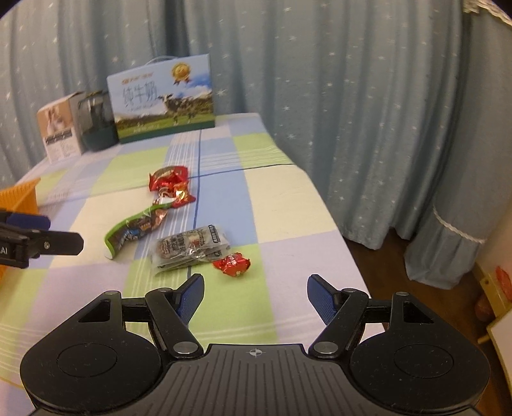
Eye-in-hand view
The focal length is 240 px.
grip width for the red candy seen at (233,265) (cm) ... 2.8
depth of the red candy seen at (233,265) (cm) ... 22.0
